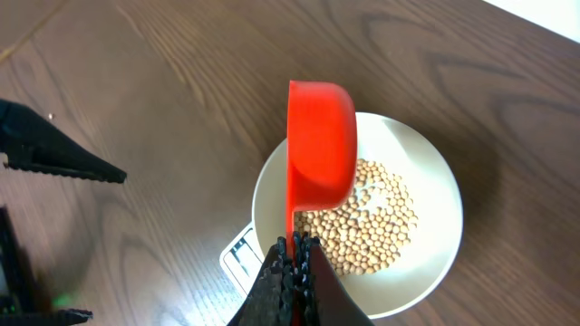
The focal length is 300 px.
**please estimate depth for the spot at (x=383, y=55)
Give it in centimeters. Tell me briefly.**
Looks like 38.6 cm.

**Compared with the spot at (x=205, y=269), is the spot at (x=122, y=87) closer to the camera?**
No

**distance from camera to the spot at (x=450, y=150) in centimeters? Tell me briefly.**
32.7 cm from the camera.

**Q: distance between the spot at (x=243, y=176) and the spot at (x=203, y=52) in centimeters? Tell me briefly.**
Roughly 23.3 cm.

